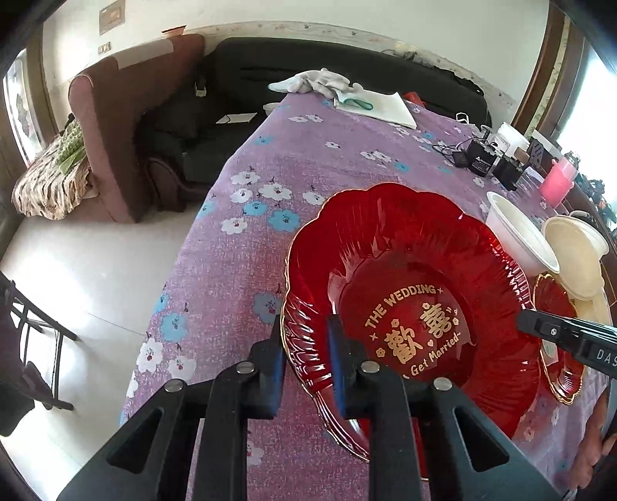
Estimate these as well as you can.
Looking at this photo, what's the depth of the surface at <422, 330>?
Roughly 15 centimetres.
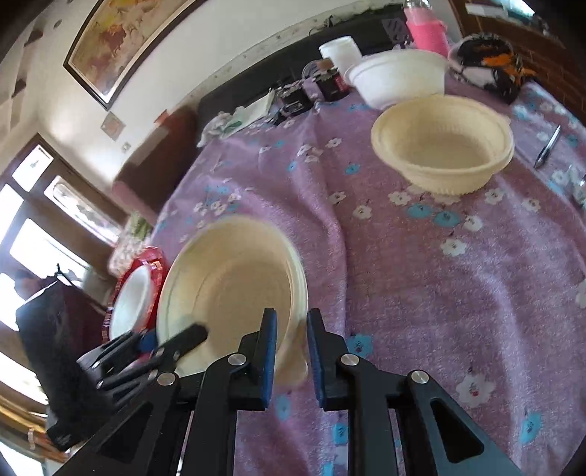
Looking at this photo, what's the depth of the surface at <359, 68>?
Roughly 22 centimetres.
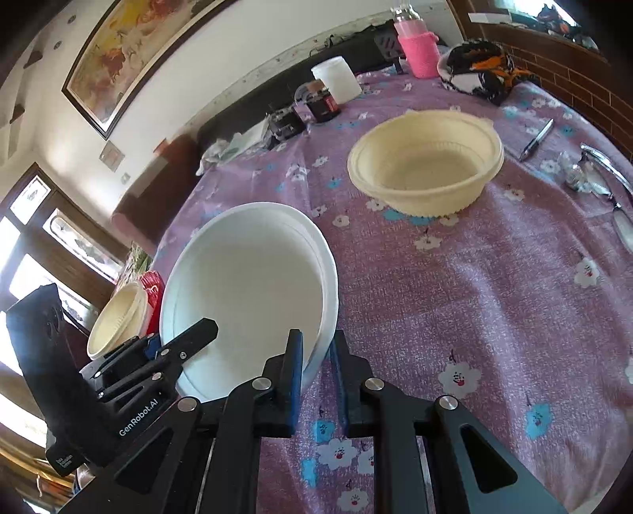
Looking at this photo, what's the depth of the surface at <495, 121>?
Roughly 20 centimetres.
